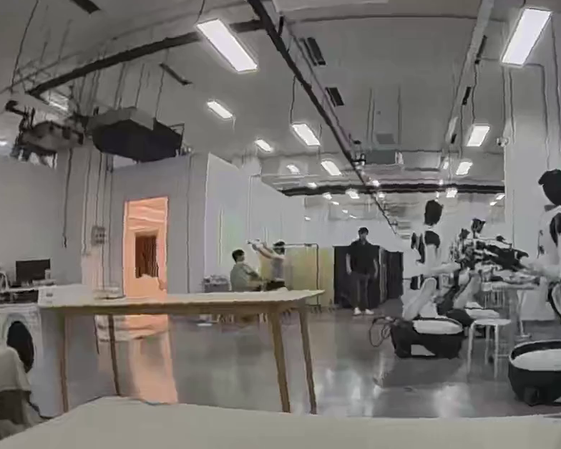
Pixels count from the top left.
Give me the depth of the spot at (434,211). Report lengths in m. Answer in JSON. -> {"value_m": 3.81}
what is distance of the spot at (144,122) to the camera
Report lengths in m. Answer in JSON. -> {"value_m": 6.86}
How far away does the spot at (522,182) sit from the point where this was shot? Report lengths in m. Answer in JSON. -> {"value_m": 5.23}
